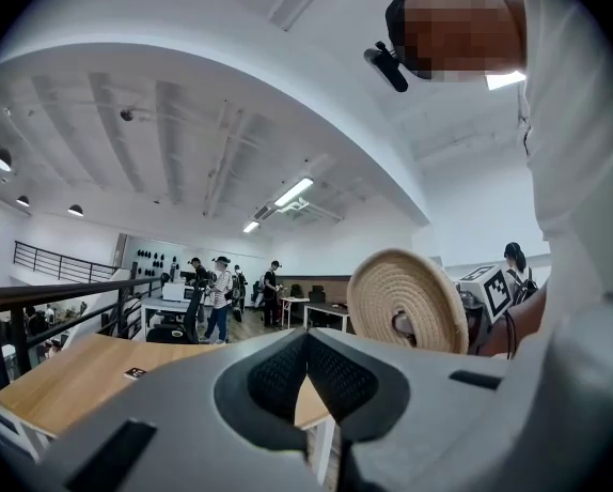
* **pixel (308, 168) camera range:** 292 cm
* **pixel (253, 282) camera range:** 610 cm
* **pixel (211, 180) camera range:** 332 cm
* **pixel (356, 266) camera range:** 337 cm
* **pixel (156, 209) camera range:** 438 cm
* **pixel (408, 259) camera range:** 17 cm
